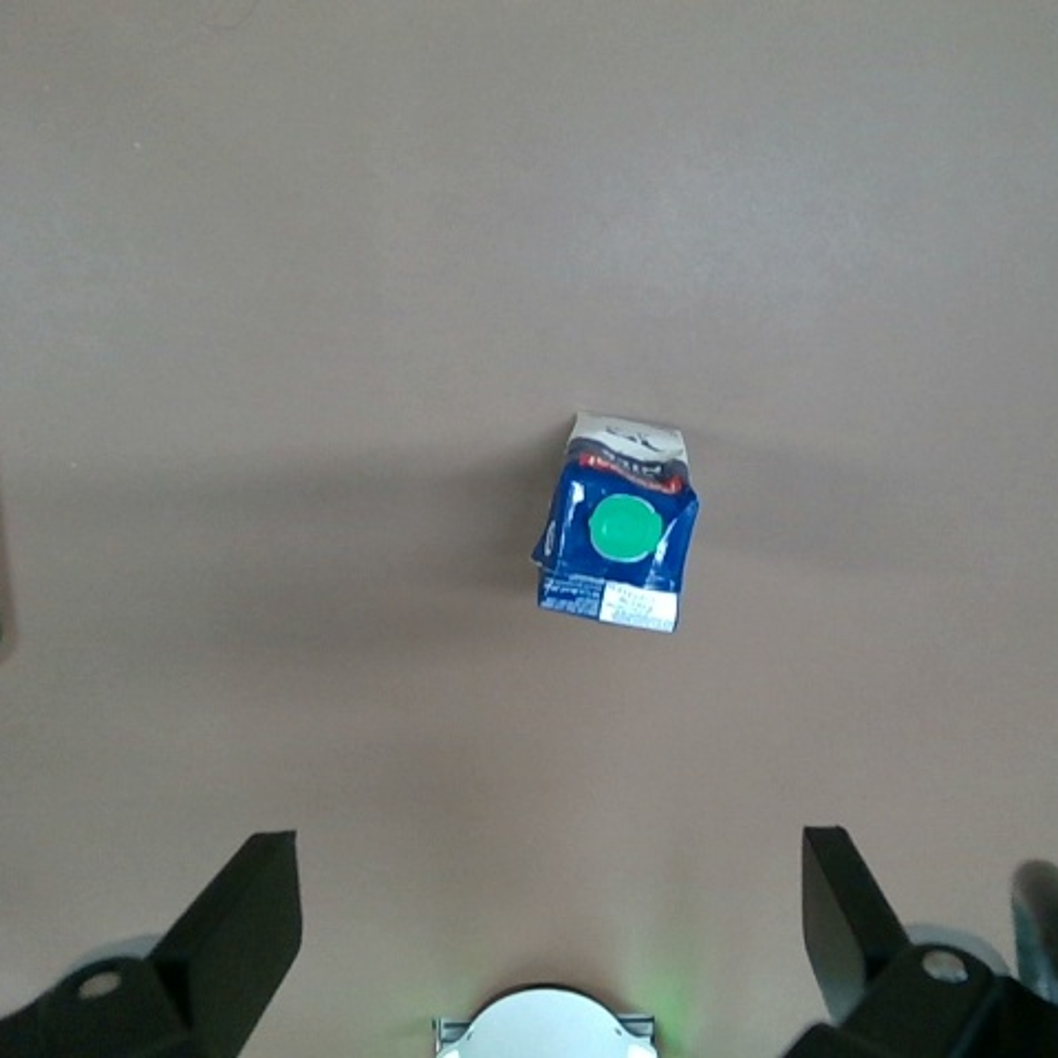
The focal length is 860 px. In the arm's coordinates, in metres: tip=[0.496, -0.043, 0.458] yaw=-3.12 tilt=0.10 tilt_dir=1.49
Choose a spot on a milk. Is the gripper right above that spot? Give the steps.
Milk: at (616, 552)
Going straight down, the gripper lands at: (584, 540)
Gap right in the picture ≈ 0.015 m
Gap up in the picture ≈ -0.004 m
Picture right, in the arm's axes = (cos(yaw), sin(yaw)) = (cos(-3.12), sin(-3.12)) = (-1.000, -0.022)
Picture up, in the arm's axes = (-sin(yaw), cos(yaw)) = (0.022, -1.000)
Move = gap right · picture right + gap up · picture up = 0.015 · (-1.000, -0.022) + (-0.004) · (0.022, -1.000) = (-0.015, 0.004) m
New position = tip + move = (0.496, -0.043) + (-0.015, 0.004) = (0.481, -0.039) m
Length of the move = √((-0.015)² + 0.004²) = 0.016 m
Lined up (within 0.02 m)? 0.016 < 0.02, so yes
